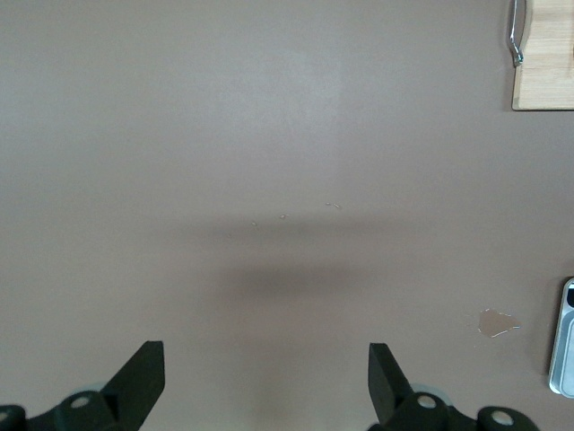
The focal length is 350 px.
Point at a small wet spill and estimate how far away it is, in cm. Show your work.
Position in the image: (495, 323)
Opposite edges: (479, 323), (520, 323)
Apparent size = 520 - 479 = 41 px
True size ~ 6.8 cm
Depth = focal length * true size / apparent size = 350 * 6.8 / 41 = 58.0 cm
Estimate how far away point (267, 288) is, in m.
0.565
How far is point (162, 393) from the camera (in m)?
0.607
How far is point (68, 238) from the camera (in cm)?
55.4
